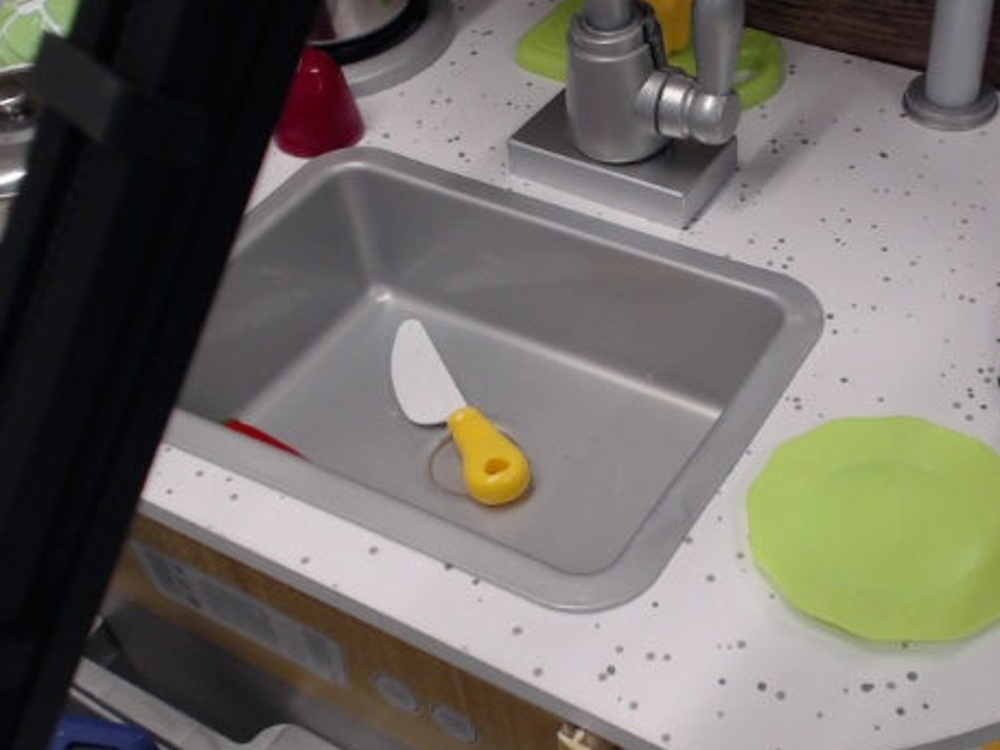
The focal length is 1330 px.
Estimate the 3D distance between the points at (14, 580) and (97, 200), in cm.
5.3
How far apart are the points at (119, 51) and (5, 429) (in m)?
0.050
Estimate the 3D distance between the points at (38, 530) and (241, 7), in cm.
7.3
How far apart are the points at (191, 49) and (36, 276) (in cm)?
3.6
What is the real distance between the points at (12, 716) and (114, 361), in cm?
5.5
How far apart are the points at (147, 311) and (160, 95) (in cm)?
2.9
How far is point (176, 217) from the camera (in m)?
0.168
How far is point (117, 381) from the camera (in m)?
0.173
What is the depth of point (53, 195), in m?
0.166
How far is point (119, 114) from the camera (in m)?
0.160
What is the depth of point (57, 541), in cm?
17.8
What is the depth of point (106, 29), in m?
0.161
